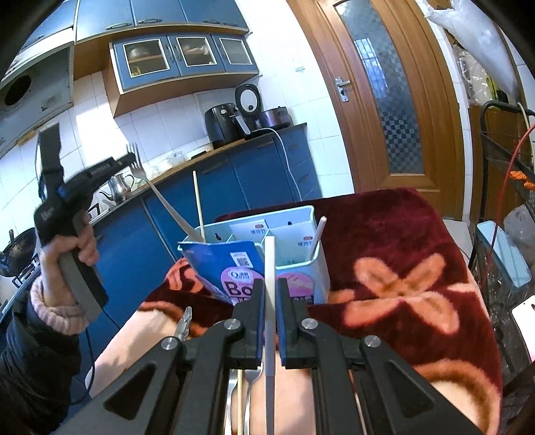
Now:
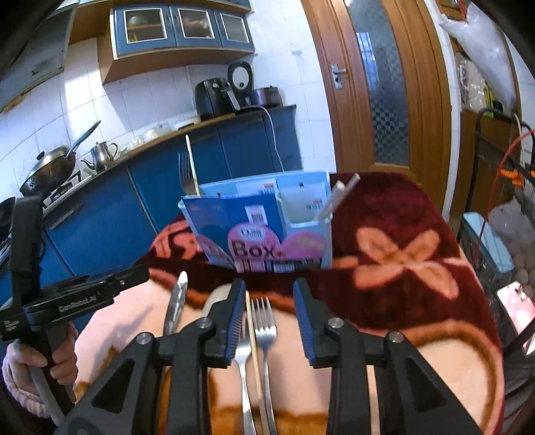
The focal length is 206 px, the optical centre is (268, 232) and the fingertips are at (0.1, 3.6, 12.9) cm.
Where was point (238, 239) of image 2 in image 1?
[230, 281]
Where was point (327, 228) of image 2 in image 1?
[314, 267]
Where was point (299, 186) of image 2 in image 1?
[287, 225]
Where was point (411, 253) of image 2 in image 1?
[413, 281]
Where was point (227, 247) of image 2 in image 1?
[222, 287]
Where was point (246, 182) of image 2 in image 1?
[238, 223]
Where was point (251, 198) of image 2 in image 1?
[235, 244]
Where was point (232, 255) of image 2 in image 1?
[228, 294]
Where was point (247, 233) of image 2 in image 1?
[236, 275]
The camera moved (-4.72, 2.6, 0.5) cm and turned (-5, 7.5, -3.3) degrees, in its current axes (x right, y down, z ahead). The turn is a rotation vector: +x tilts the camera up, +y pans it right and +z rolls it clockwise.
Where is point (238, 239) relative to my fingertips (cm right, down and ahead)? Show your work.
Same point in image 1: (230, 281)
Lens distortion: small
With the camera's turn undone = (230, 281) rotated by (5, -7.5, 3.3) degrees = (200, 261)
Shift in x = 200 − 238 = -38 px
Pixels from centre = 200 − 268 = -68 px
Depth = (focal length × move right − pixels from centre × move ahead) ÷ shift = (206 × (-4.72) − (-68) × 0.5) ÷ (-38) = (-972.32 − (-34)) ÷ (-38) = -938.32 ÷ (-38) = 24.7 cm
Right of the camera = (x − centre x) × depth ÷ focal length = (238 − 268) × 24.7 ÷ 206 = -3.6 cm
Down from the camera = (y − centre y) × depth ÷ focal length = (239 − 232) × 24.7 ÷ 206 = 0.8 cm
Offset = (right, down, depth) − fingertips = (-3.6, 0.8, 24.7) − (0.1, 3.6, 12.9) = (-3.7, -2.8, 11.8) cm
If I closed now, would that point be between the fingertips? no
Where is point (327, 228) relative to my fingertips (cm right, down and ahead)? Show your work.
Same point in image 1: (314, 267)
Lens distortion: small
With the camera's turn undone = (314, 267) rotated by (5, -7.5, 3.3) degrees = (284, 250)
Shift in x = 284 − 327 = -43 px
Pixels from centre = 284 − 268 = 16 px
Depth = (focal length × move right − pixels from centre × move ahead) ÷ shift = (206 × (-4.72) − 16 × 0.5) ÷ (-43) = (-972.32 − 8) ÷ (-43) = -980.32 ÷ (-43) = 22.8 cm
Right of the camera ≈ 6.7 cm
Down from the camera ≈ -0.5 cm
Offset = (right, down, depth) − fingertips = (6.7, -0.5, 22.8) − (0.1, 3.6, 12.9) = (6.6, -4.1, 9.9) cm
If I closed now, would that point be between the fingertips? no
